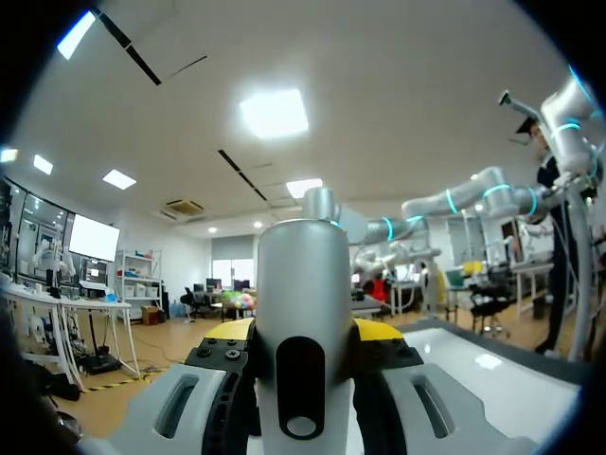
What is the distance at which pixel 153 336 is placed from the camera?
2267 mm

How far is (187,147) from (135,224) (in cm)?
301.9

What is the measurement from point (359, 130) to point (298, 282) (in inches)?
98.10

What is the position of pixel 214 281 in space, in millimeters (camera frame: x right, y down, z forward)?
(-2654, 1324, 5179)

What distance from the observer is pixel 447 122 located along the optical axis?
1.772 m

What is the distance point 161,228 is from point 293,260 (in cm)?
561.1

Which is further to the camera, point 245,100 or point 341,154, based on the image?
point 341,154

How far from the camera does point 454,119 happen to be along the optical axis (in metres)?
1.686

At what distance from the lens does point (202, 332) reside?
3.141 metres

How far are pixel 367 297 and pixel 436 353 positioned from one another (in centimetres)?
192.0

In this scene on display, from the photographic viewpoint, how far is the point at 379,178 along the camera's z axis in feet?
10.736

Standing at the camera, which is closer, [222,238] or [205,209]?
[205,209]

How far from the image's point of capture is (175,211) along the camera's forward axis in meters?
3.908

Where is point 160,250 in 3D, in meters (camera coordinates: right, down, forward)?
(-3.532, 0.388, 3.867)

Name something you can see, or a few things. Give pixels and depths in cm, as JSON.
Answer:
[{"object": "upright silver inspection probe", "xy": [303, 283], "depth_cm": 8.6}]

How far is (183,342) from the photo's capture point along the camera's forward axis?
2.369 m

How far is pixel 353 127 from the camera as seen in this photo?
2.086m

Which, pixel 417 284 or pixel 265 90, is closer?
pixel 265 90
